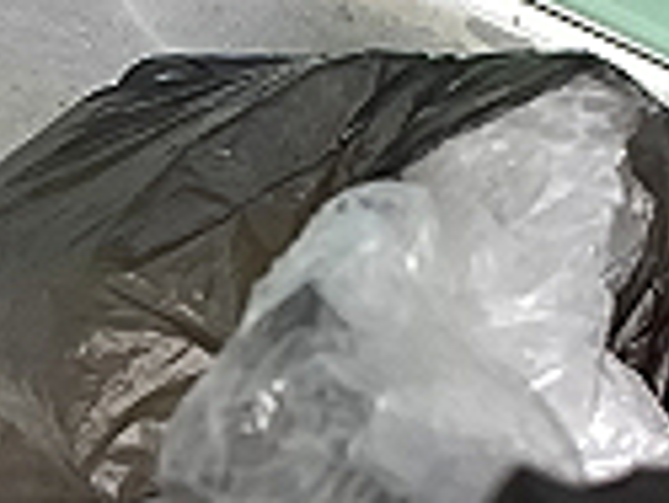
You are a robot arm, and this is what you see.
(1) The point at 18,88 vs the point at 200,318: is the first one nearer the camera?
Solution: No.
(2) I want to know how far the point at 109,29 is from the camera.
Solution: The point at 109,29 sits about 71.9 cm away.
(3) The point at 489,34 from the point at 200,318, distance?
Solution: The distance is about 97.1 cm.
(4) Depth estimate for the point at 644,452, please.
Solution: About 13.9 cm from the camera.
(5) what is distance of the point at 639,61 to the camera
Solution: About 88.6 cm.
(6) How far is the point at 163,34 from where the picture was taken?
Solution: Maybe 74.0 cm.
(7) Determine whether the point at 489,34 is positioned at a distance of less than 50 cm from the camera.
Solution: No.
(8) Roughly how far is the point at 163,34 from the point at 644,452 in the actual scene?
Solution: Close to 79.3 cm.
